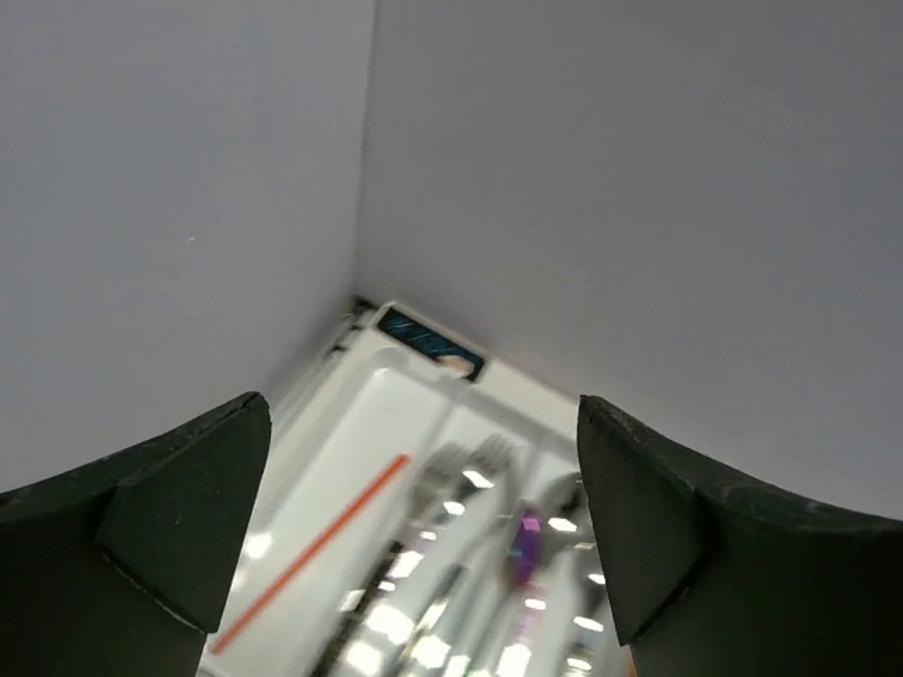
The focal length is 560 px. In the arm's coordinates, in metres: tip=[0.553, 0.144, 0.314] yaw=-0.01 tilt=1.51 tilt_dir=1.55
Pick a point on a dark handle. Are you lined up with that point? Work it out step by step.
Dark handle: at (353, 617)
Where the gripper would land if lowered straight down: (347, 607)
Offset right in the image ≈ 0.004 m
Offset up in the image ≈ -0.007 m
Image right, in the arm's axes = (cos(yaw), sin(yaw)) = (cos(-0.01), sin(-0.01)) = (1.000, -0.010)
Image up, in the arm's axes = (-sin(yaw), cos(yaw)) = (0.010, 1.000)
Move = offset right · image right + offset up · image up = 0.004 · (1.000, -0.010) + (-0.007) · (0.010, 1.000) = (0.004, -0.007) m
New position = tip + move = (0.553, 0.144) + (0.004, -0.007) = (0.557, 0.137) m
Length of the move = √(0.004² + (-0.007)²) = 0.008 m
Lined up (within 0.02 m)? 0.008 < 0.02, so yes
